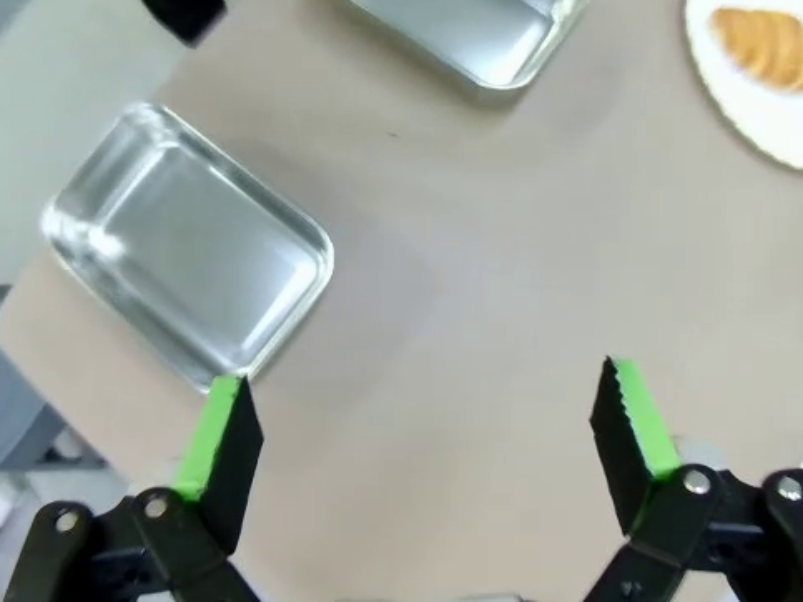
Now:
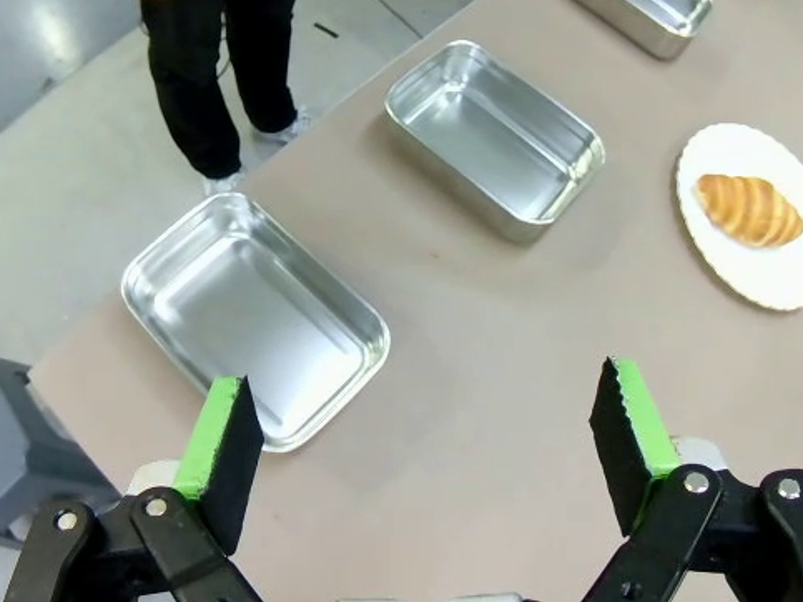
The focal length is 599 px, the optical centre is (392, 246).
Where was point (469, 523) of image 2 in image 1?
[452, 440]
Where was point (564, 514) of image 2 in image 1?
[560, 424]
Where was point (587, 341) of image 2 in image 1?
[582, 219]
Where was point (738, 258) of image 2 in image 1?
[764, 108]
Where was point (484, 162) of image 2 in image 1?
[447, 13]
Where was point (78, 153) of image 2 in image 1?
[67, 52]
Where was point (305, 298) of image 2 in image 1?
[248, 205]
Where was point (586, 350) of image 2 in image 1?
[581, 230]
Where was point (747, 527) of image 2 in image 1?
on the gripper
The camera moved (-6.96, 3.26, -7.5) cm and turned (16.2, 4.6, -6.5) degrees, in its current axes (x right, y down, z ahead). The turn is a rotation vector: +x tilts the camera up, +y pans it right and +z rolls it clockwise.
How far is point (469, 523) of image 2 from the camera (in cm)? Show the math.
Match in image 1: (452, 440)
Lens distortion: too large to triangulate
Estimated depth ≈ 42.5 cm
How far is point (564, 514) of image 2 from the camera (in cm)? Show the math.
Match in image 1: (560, 424)
Lens distortion: too large to triangulate
Estimated depth ≈ 43.4 cm
